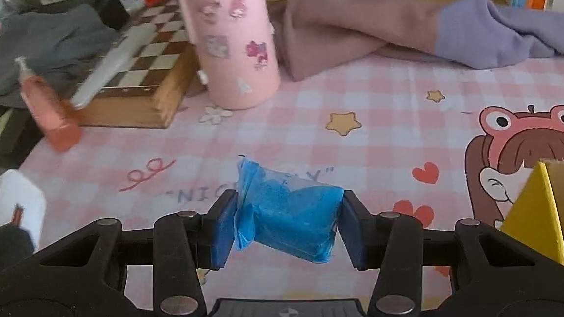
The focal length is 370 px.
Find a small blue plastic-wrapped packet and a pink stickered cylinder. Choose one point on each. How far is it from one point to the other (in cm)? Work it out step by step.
Small blue plastic-wrapped packet: pixel (289, 214), depth ~ 12.5 cm
Pink stickered cylinder: pixel (230, 35), depth ~ 34.0 cm
Offset across the image ~ 12.1 cm
Depth offset = 34.0 - 12.5 = 21.5 cm
Total distance = sqrt(offset across the image**2 + depth offset**2) = sqrt(12.1**2 + 21.5**2) = 24.7 cm
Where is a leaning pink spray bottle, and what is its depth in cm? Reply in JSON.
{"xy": [48, 113], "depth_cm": 36.8}
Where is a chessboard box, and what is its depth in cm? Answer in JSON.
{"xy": [141, 69], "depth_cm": 40.7}
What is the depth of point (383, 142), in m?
0.337
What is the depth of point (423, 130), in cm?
34.0
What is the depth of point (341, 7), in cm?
43.0
